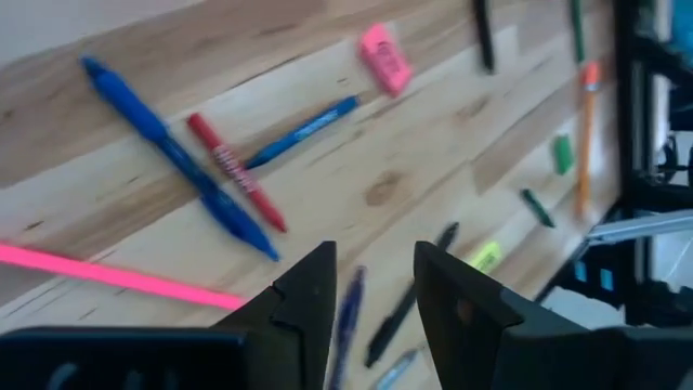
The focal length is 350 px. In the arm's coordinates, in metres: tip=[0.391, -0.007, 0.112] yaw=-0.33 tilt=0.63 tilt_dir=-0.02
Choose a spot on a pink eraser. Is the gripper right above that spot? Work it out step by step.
Pink eraser: pixel (383, 57)
Going straight down, the gripper lands at: (247, 201)
Error right in the picture: about 0.101 m
Error up in the picture: about 0.094 m
Picture right, in the arm's axes = (cos(yaw), sin(yaw)) = (cos(-0.33), sin(-0.33)) = (0.946, -0.324)
Picture up, in the arm's axes = (-sin(yaw), cos(yaw)) = (0.324, 0.946)
Move = error right * picture right + error up * picture up = 0.101 * (0.946, -0.324) + 0.094 * (0.324, 0.946) = (0.126, 0.056) m
Target = tip + move = (0.391, -0.007) + (0.126, 0.056) = (0.517, 0.049) m
Length of the move = sqrt(0.126^2 + 0.056^2) = 0.138 m
Lined up (within 0.02 m)? 0.138 >= 0.02, so no
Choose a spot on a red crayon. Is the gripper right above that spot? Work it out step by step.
Red crayon: pixel (227, 160)
Going straight down, the gripper lands at: (247, 201)
Error right in the picture: about -0.011 m
Error up in the picture: about 0.025 m
Picture right, in the arm's axes = (cos(yaw), sin(yaw)) = (cos(-0.33), sin(-0.33)) = (0.946, -0.324)
Picture up, in the arm's axes = (-sin(yaw), cos(yaw)) = (0.324, 0.946)
Move = error right * picture right + error up * picture up = -0.011 * (0.946, -0.324) + 0.025 * (0.324, 0.946) = (-0.002, 0.027) m
Target = tip + move = (0.391, -0.007) + (-0.002, 0.027) = (0.389, 0.020) m
Length of the move = sqrt((-0.002)^2 + 0.027^2) = 0.027 m
Lined up (within 0.02 m)? 0.027 >= 0.02, so no
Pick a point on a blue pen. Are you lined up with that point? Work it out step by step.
Blue pen: pixel (112, 87)
Going straight down, the gripper lands at: (247, 201)
Error right in the picture: about -0.062 m
Error up in the picture: about 0.062 m
Picture right, in the arm's axes = (cos(yaw), sin(yaw)) = (cos(-0.33), sin(-0.33)) = (0.946, -0.324)
Picture up, in the arm's axes = (-sin(yaw), cos(yaw)) = (0.324, 0.946)
Move = error right * picture right + error up * picture up = -0.062 * (0.946, -0.324) + 0.062 * (0.324, 0.946) = (-0.039, 0.079) m
Target = tip + move = (0.391, -0.007) + (-0.039, 0.079) = (0.352, 0.072) m
Length of the move = sqrt((-0.039)^2 + 0.079^2) = 0.088 m
Lined up (within 0.02 m)? 0.088 >= 0.02, so no
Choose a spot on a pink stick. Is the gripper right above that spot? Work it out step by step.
Pink stick: pixel (135, 283)
Going straight down, the gripper lands at: (247, 201)
Error right in the picture: about -0.062 m
Error up in the picture: about -0.038 m
Picture right, in the arm's axes = (cos(yaw), sin(yaw)) = (cos(-0.33), sin(-0.33)) = (0.946, -0.324)
Picture up, in the arm's axes = (-sin(yaw), cos(yaw)) = (0.324, 0.946)
Move = error right * picture right + error up * picture up = -0.062 * (0.946, -0.324) + (-0.038) * (0.324, 0.946) = (-0.071, -0.016) m
Target = tip + move = (0.391, -0.007) + (-0.071, -0.016) = (0.320, -0.023) m
Length of the move = sqrt((-0.071)^2 + (-0.016)^2) = 0.073 m
Lined up (within 0.02 m)? 0.073 >= 0.02, so no
